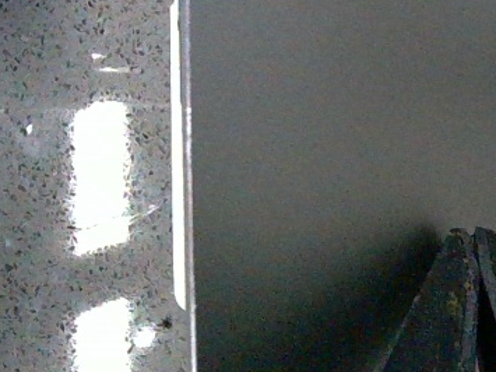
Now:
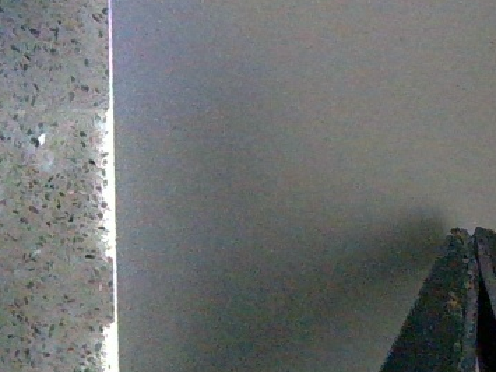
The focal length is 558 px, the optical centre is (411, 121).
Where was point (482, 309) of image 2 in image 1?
on the gripper
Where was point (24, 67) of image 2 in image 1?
[16, 68]
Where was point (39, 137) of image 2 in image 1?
[29, 124]
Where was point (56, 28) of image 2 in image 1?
[42, 37]
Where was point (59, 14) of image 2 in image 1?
[45, 26]
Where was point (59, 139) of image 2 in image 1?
[45, 125]
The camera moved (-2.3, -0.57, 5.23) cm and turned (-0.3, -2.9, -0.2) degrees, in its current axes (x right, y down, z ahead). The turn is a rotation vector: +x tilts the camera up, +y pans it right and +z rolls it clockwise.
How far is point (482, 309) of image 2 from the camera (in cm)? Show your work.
Match in image 1: it moves with the camera, so can't triangulate
Estimated depth ≈ 8.6 cm
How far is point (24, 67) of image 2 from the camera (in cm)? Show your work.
Match in image 1: (16, 68)
Lens distortion: too large to triangulate
Estimated depth ≈ 18.1 cm
